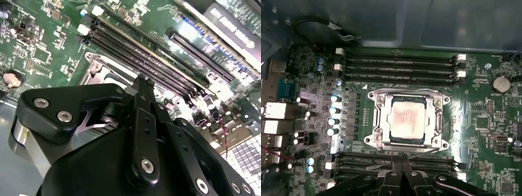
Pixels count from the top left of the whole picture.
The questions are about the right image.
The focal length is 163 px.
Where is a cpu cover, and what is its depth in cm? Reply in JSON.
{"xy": [407, 94], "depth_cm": 20.0}
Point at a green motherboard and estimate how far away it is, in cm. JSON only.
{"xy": [489, 135], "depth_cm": 19.6}
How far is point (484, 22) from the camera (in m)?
0.148
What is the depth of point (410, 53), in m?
0.209
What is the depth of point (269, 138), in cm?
18.6
